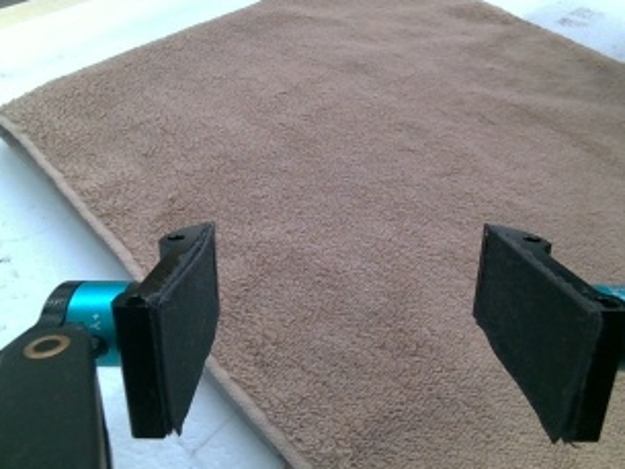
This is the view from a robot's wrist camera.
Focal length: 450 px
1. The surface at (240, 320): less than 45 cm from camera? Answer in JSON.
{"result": true}
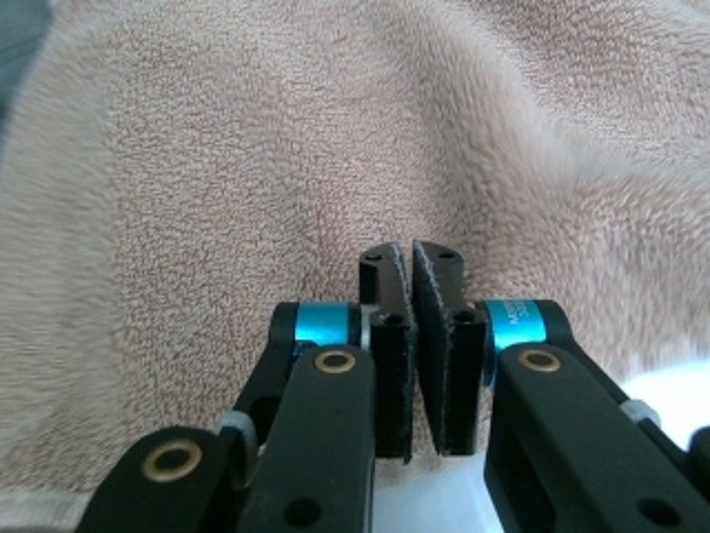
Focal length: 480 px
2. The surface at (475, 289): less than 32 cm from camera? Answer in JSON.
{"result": true}
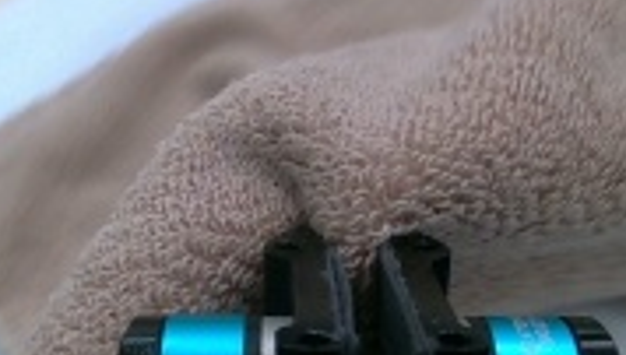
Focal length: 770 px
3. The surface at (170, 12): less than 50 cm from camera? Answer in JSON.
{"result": true}
